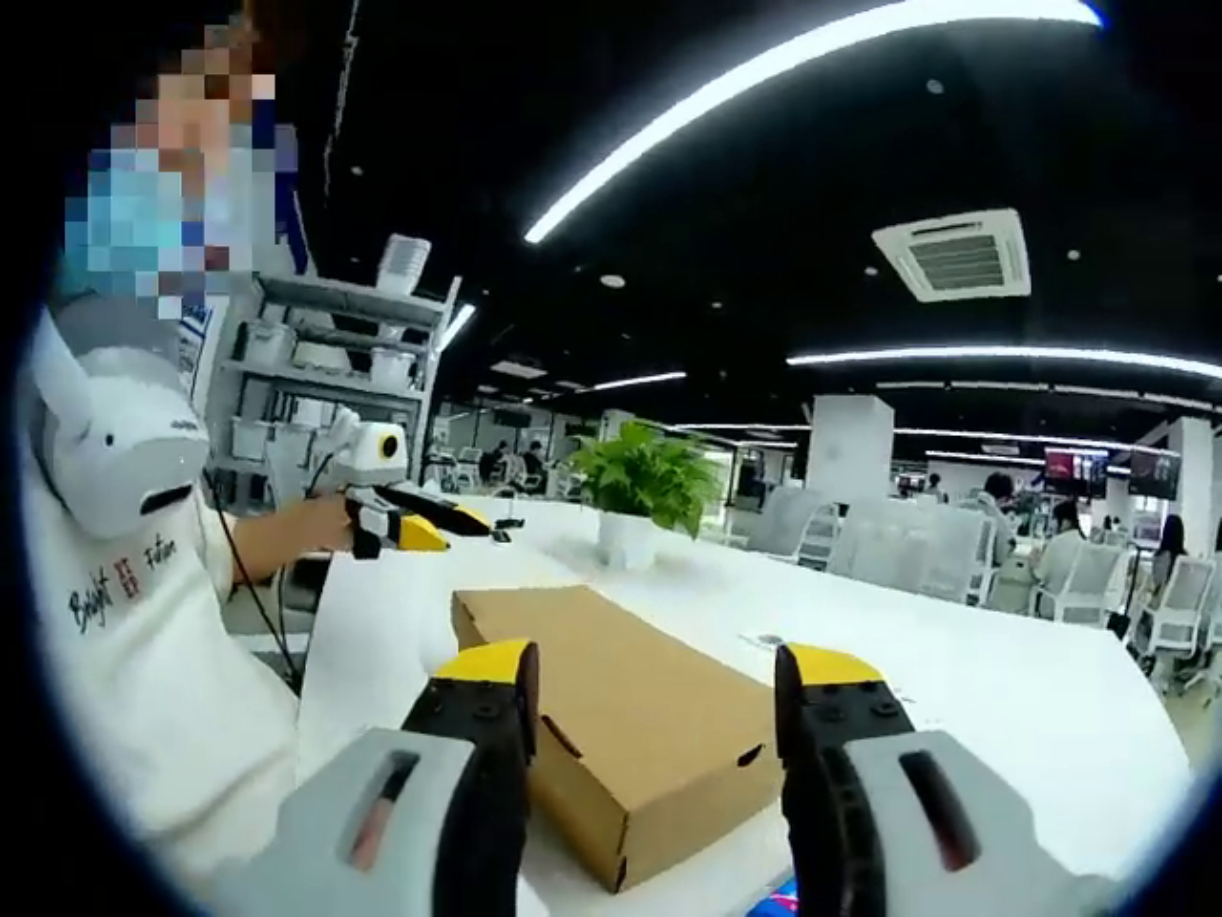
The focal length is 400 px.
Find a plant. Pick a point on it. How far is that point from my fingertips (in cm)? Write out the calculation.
Where the fingertips would meet: at (677, 629), depth ≈ 12.8 cm
Plant: at (642, 472), depth ≈ 88.5 cm
Forward = object depth - fingertip depth = 88.5 - 12.8 = 75.7 cm
Right of the fingertips ≈ -1.5 cm
Down from the fingertips ≈ -3.8 cm
Straight-line distance = √(forward² + right² + down²) = √(75.7² + (-1.5)² + (-3.8)²) = 75.8 cm
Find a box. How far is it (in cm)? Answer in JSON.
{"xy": [655, 759], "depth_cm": 15.8}
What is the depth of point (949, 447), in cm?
451.3
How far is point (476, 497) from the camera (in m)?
1.716
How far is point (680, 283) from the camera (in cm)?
323.7
